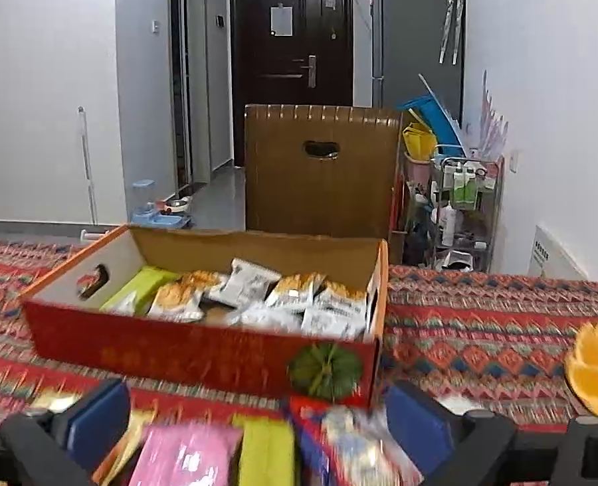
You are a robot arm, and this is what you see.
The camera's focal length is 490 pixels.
pixel of the dark door = (x=290, y=30)
sensor-to-spot at pixel (x=141, y=153) distance = 3.010 m.
red patterned cloth in view = Yes.
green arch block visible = No.
more remote of the spot at pixel (x=441, y=425) and the spot at pixel (x=232, y=163) = The spot at pixel (x=232, y=163).
